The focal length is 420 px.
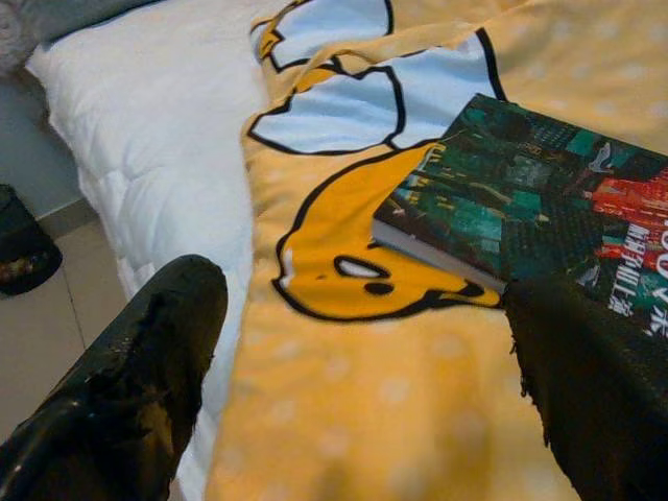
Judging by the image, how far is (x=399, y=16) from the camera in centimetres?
40.3

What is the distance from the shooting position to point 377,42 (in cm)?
35.1

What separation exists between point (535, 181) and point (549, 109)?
71 millimetres

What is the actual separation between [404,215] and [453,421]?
10.3cm

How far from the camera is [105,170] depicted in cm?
46.2

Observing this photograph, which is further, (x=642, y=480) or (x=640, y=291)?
(x=640, y=291)

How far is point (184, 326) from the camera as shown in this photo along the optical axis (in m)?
0.08

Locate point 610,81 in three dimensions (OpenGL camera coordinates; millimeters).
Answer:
(172, 104, -264)

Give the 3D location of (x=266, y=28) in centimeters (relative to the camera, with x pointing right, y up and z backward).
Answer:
(-7.0, 22.5, -43.2)

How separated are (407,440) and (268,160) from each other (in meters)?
0.21

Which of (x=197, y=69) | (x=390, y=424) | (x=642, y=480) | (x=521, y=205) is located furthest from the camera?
(x=197, y=69)

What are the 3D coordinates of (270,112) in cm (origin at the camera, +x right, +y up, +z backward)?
(-4.9, 10.3, -32.0)

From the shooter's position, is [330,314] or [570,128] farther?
[570,128]

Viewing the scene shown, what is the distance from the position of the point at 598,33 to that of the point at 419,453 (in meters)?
0.28

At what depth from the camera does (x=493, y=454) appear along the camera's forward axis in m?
0.15

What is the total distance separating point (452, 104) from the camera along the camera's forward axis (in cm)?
28.8

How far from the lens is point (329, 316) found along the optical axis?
20.1cm

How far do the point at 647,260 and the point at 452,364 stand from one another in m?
0.11

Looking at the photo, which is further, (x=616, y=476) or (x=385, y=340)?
(x=385, y=340)

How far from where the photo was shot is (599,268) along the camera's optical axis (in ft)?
0.64

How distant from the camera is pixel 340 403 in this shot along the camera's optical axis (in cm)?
16.9

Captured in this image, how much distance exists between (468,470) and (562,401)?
8.0 cm

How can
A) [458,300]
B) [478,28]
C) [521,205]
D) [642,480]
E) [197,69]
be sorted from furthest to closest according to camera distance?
1. [197,69]
2. [478,28]
3. [521,205]
4. [458,300]
5. [642,480]
